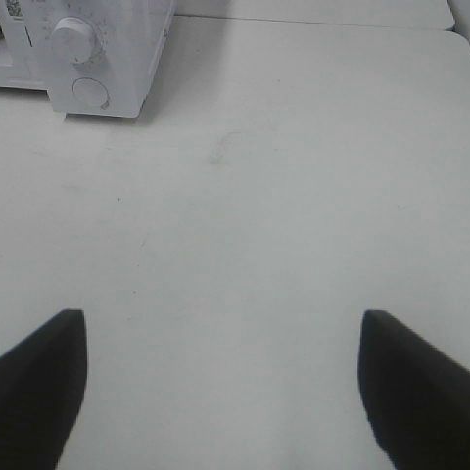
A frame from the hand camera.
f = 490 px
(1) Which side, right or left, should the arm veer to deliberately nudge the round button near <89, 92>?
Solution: Left
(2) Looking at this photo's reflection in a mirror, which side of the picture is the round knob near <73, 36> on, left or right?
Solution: Right
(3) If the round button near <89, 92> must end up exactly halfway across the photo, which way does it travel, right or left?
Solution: Right
